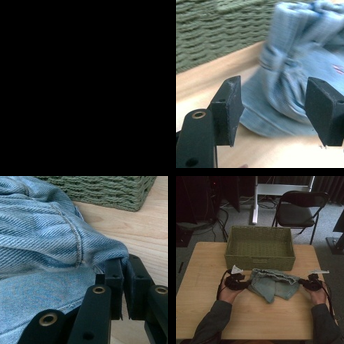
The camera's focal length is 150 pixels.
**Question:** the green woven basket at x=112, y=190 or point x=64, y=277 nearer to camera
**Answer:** It looks like point x=64, y=277 is nearer.

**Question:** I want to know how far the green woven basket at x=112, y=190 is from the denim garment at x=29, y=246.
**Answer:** I'd say 5.0 in.

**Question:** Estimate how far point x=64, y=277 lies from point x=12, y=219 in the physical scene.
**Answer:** They're about 2.3 in apart.

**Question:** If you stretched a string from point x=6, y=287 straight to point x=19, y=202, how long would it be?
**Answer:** The distance is about 2.8 in.

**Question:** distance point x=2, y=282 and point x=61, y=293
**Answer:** 2.2 in

